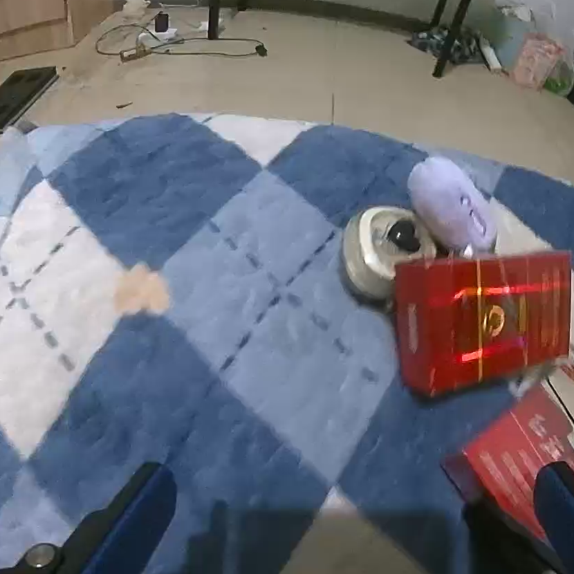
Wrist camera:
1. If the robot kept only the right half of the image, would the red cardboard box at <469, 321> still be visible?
Yes.
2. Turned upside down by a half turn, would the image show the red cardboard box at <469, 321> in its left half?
Yes.
